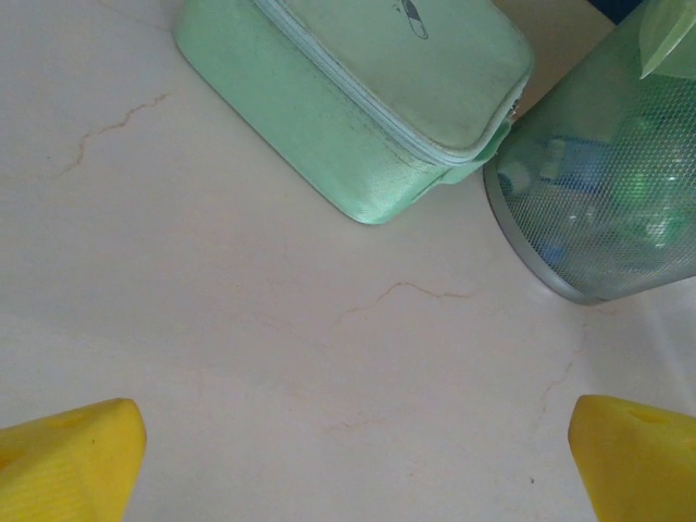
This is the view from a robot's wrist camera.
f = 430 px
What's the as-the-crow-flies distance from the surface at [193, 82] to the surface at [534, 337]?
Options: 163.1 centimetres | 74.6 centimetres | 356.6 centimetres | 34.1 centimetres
34.1 centimetres
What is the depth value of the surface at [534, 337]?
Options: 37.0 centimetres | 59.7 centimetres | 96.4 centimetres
37.0 centimetres
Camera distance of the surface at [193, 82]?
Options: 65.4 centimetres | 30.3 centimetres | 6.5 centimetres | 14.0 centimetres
30.3 centimetres
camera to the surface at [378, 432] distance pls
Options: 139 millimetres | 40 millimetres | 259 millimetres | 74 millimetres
259 millimetres
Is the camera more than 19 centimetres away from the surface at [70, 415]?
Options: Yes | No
No
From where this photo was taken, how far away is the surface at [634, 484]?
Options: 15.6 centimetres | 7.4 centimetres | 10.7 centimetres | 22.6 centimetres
7.4 centimetres
